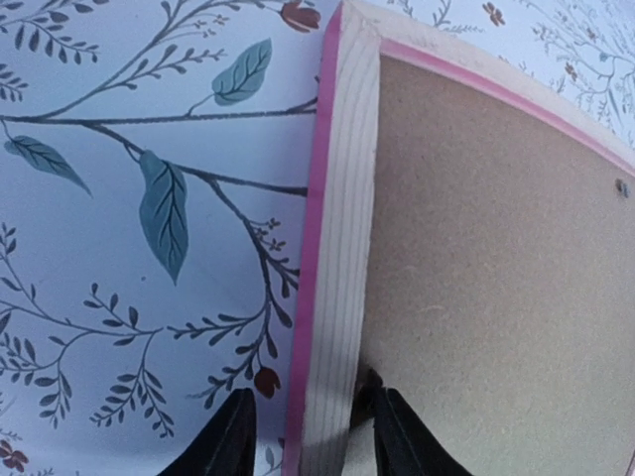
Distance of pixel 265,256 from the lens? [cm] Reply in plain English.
The z-distance from the camera to pixel 265,256 is 10.3cm.
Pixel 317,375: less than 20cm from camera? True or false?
true
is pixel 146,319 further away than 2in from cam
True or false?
true
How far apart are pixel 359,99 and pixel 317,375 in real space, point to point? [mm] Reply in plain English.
Measured in 3D, the distance from pixel 359,99 to pixel 317,375 is 89mm.
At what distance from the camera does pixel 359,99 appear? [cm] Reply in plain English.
Pixel 359,99 is at a depth of 10.6cm.
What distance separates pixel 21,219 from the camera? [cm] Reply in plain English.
In camera coordinates, pixel 21,219 has a depth of 8.1cm.
